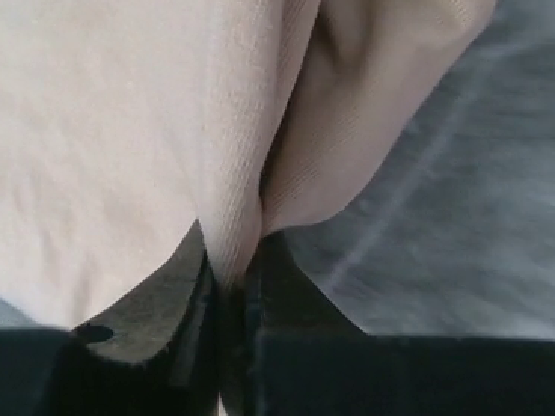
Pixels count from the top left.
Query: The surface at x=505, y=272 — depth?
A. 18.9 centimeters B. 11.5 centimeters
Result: A
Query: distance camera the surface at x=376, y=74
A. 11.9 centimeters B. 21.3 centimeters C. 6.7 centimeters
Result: A
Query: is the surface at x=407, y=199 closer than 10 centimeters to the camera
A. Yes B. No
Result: B
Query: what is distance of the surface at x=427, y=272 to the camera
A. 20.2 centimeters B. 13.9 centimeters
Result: A
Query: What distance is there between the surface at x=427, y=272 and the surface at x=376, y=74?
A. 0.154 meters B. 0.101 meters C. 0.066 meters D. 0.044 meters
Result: B
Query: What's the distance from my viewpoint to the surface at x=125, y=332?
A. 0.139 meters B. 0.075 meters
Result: B
